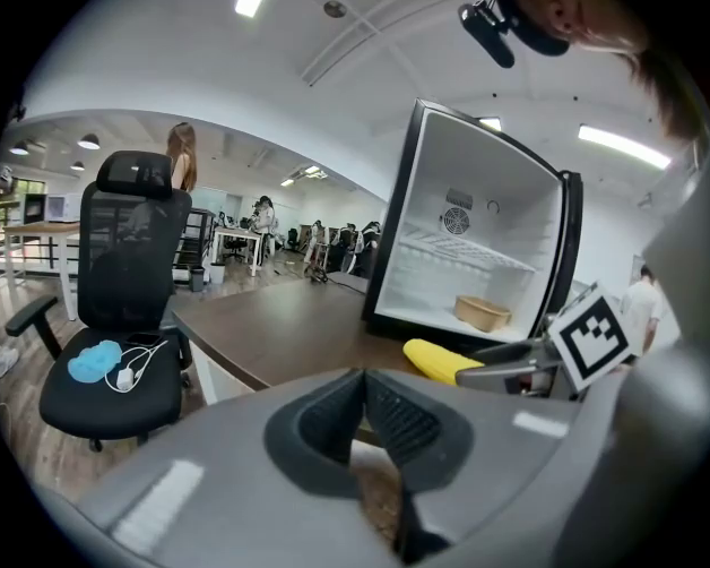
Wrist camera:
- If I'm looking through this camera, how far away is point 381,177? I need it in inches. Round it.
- The distance from the camera to point 381,177 is 130 in.
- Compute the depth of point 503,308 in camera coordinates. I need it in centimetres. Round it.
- Seen from the camera, point 503,308 lies at a depth of 38 cm.
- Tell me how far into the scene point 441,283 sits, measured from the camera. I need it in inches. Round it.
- Point 441,283 has a depth from the camera of 19 in.
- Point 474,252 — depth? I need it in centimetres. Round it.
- In camera coordinates, point 474,252 has a depth of 38 cm.
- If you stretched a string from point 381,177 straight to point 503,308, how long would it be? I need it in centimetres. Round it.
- Going straight from point 381,177 to point 503,308 covers 378 cm.
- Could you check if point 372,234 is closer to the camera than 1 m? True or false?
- false
